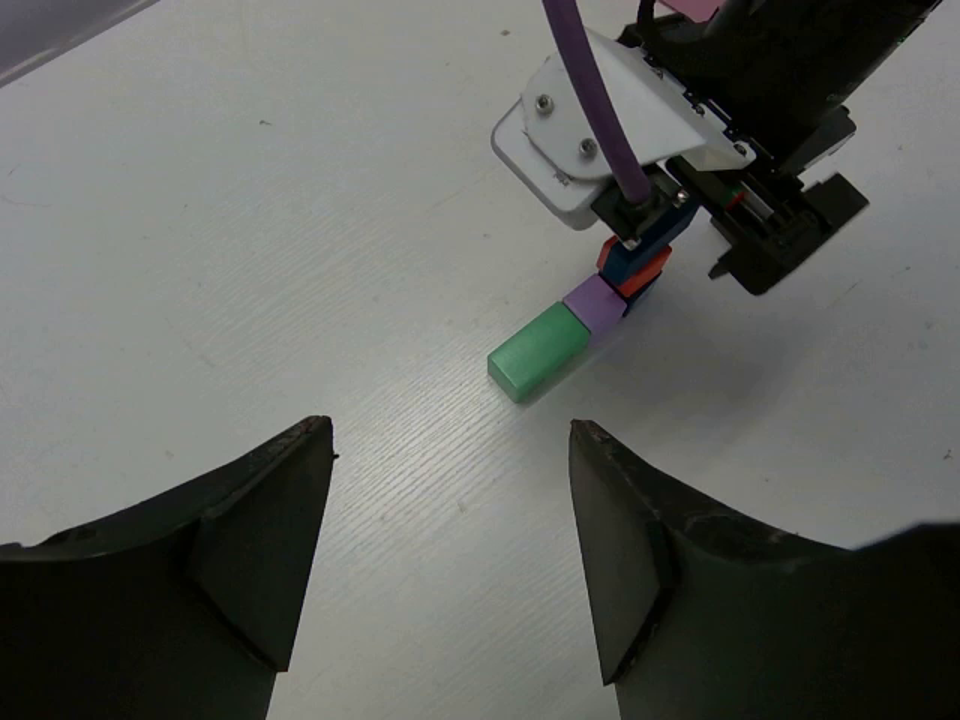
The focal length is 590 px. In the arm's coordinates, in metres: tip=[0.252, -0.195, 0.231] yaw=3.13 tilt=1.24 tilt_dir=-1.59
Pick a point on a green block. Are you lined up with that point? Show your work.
Green block: pixel (555, 336)
Where the gripper would land if lowered straight down: (463, 520)
Error right in the image ≈ 0.058 m
Error up in the image ≈ 0.106 m
Image right, in the arm's axes = (cos(yaw), sin(yaw)) = (cos(3.13), sin(3.13)) = (-1.000, 0.012)
Image up, in the arm's axes = (-sin(yaw), cos(yaw)) = (-0.012, -1.000)
Move = error right · image right + error up · image up = 0.058 · (-1.000, 0.012) + 0.106 · (-0.012, -1.000) = (-0.059, -0.105) m
New position = tip + move = (0.252, -0.195) + (-0.059, -0.105) = (0.193, -0.300) m
Distance to move = √((-0.059)² + (-0.105)²) = 0.120 m
Lined up (within 0.02 m)? 0.120 ≥ 0.02, so no
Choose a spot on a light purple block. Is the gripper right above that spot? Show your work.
Light purple block: pixel (591, 300)
Where the gripper would land if lowered straight down: (463, 520)
Error right in the image ≈ 0.081 m
Error up in the image ≈ 0.129 m
Image right, in the arm's axes = (cos(yaw), sin(yaw)) = (cos(3.13), sin(3.13)) = (-1.000, 0.012)
Image up, in the arm's axes = (-sin(yaw), cos(yaw)) = (-0.012, -1.000)
Move = error right · image right + error up · image up = 0.081 · (-1.000, 0.012) + 0.129 · (-0.012, -1.000) = (-0.083, -0.128) m
New position = tip + move = (0.252, -0.195) + (-0.083, -0.128) = (0.169, -0.323) m
Distance to move = √((-0.083)² + (-0.128)²) = 0.153 m
Lined up (within 0.02 m)? 0.153 ≥ 0.02, so no
